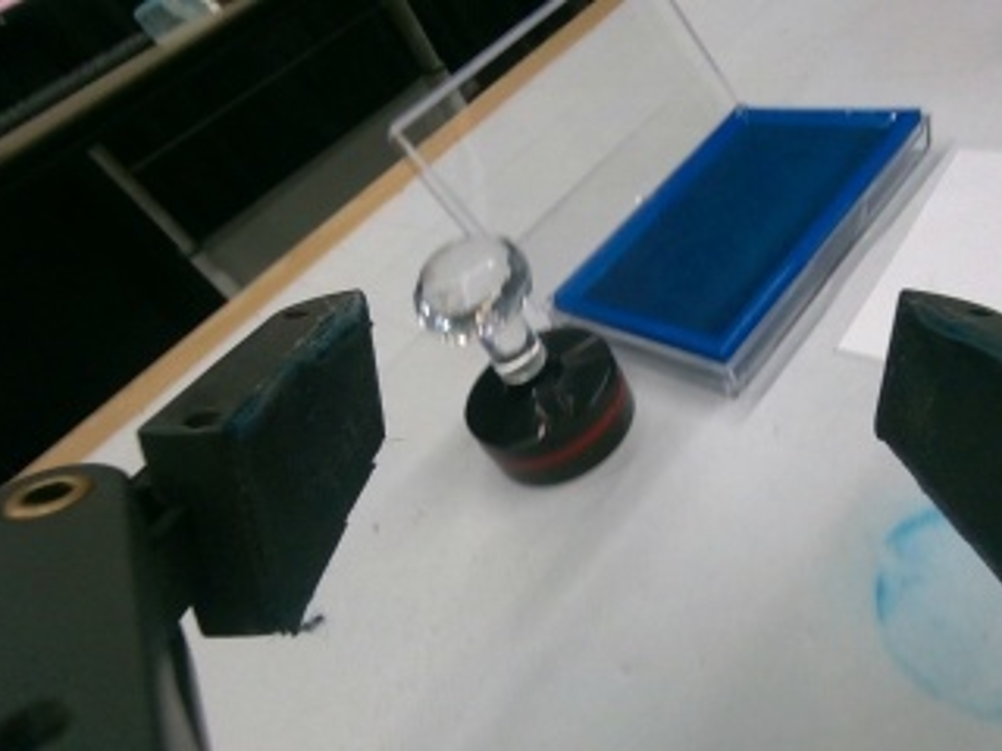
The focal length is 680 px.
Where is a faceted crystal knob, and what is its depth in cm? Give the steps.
Position in the image: (471, 289)
Endpoints: (465, 344), (522, 257)
Size in the image = sqrt((522 - 465)^2 + (344 - 257)^2) = 104 px
Real size: about 2.9 cm
Distance from the camera = focal length * real size / size in the image = 680 * 2.9 / 104 = 19.0 cm
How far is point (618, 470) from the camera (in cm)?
21.3
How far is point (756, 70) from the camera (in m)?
0.363
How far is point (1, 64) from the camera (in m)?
1.256
